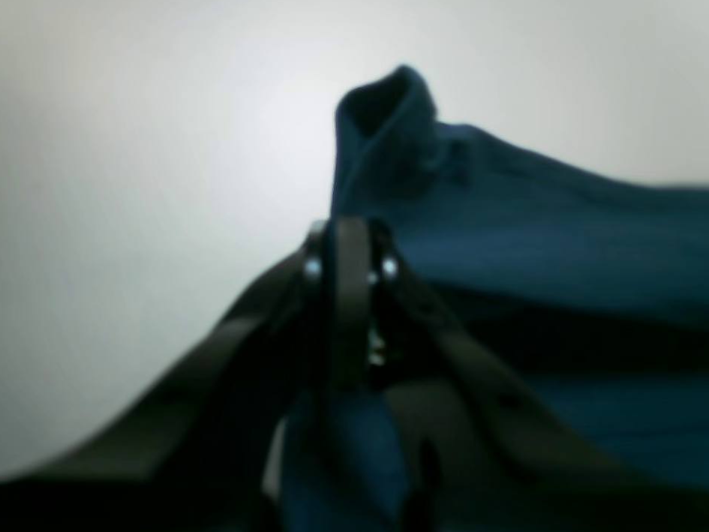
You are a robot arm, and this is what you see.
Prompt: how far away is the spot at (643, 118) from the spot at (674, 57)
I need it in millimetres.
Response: 43

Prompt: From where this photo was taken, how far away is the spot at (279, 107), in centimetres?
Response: 20.0

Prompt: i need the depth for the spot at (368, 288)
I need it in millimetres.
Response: 102

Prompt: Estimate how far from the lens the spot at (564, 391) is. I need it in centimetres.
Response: 18.3

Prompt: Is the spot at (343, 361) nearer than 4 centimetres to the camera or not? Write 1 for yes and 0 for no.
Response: 0

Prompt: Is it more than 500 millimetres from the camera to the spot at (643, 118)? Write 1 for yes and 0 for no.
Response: 0

